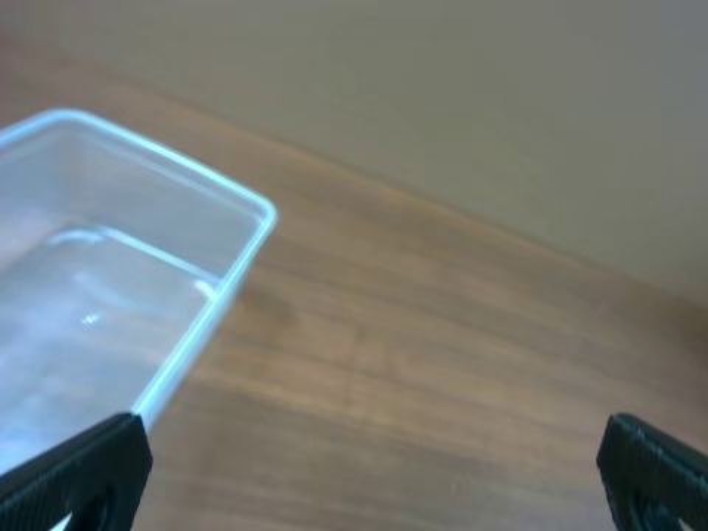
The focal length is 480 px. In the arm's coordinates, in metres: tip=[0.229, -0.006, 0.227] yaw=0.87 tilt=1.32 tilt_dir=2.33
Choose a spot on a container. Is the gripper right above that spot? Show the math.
Container: at (84, 238)
Where the gripper would land: below the image
Gap right in the image ≈ -0.169 m
Gap up in the image ≈ 0.271 m
Image right, in the arm's axes = (cos(yaw), sin(yaw)) = (cos(0.87), sin(0.87)) = (0.645, 0.764)
Image up, in the arm's axes = (-sin(yaw), cos(yaw)) = (-0.764, 0.645)
Move = gap right * image right + gap up * image up = -0.169 * (0.645, 0.764) + 0.271 * (-0.764, 0.645) = (-0.316, 0.046) m
Target = tip + move = (0.229, -0.006) + (-0.316, 0.046) = (-0.087, 0.040) m
Distance to move = sqrt((-0.316)^2 + 0.046^2) = 0.319 m
Lined up (within 0.02 m)? 0.319 >= 0.02, so no
